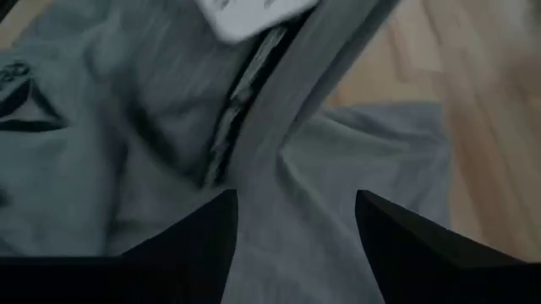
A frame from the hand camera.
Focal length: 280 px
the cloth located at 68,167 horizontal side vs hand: Left.
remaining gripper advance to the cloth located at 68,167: 72 millimeters.
